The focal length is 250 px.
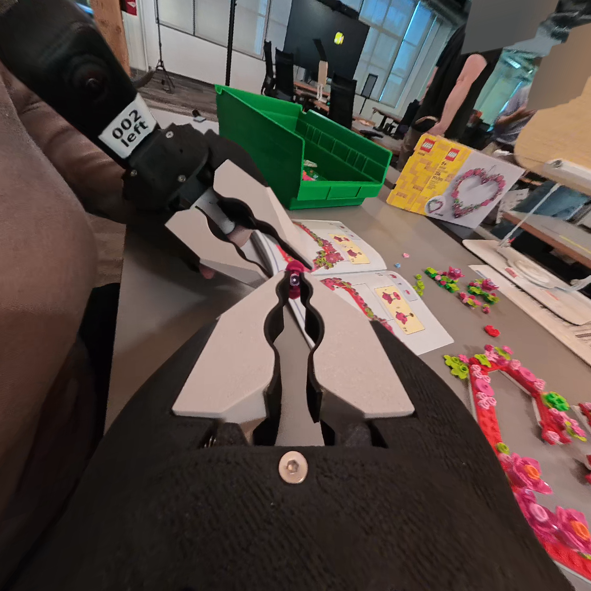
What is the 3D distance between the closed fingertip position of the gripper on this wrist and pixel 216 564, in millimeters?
128

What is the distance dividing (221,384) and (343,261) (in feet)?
0.866

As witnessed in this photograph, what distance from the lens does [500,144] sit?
8.167 ft

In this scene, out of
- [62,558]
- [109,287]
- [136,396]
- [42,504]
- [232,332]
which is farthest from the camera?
[109,287]

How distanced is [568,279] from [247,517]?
6.523ft

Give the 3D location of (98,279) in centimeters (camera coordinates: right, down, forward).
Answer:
(-86.4, -7.2, 109.0)

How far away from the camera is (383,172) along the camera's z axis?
45.5 centimetres

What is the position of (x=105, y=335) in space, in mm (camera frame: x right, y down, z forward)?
(-149, 32, 195)

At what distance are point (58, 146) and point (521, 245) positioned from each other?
2.042 metres

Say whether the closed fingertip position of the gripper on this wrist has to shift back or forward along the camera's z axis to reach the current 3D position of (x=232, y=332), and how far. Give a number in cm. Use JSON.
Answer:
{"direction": "back", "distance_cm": 6.3}

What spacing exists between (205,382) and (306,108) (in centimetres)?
405.8

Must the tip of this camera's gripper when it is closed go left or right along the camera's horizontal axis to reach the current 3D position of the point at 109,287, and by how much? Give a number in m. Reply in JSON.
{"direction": "left", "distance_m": 0.234}

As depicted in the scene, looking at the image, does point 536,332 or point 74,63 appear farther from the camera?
point 536,332

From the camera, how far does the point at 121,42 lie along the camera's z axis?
1.951 metres

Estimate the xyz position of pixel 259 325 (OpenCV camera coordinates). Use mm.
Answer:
(-13, 11, 94)

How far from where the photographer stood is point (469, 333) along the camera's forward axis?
0.292 metres

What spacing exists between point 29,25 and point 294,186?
28.4 cm

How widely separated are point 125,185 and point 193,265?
0.075 m

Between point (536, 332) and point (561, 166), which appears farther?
point (561, 166)

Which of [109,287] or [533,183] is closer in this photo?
[109,287]

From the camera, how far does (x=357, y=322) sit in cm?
9.5

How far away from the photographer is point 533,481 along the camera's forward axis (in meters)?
0.158

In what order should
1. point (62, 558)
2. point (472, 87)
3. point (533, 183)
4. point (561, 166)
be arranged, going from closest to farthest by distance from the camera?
point (62, 558), point (561, 166), point (472, 87), point (533, 183)

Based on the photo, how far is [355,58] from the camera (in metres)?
4.810

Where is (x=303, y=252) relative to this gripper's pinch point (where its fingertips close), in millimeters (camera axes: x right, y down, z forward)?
(6, -14, 9)

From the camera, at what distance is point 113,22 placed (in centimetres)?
186.1

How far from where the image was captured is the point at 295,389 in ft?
0.602
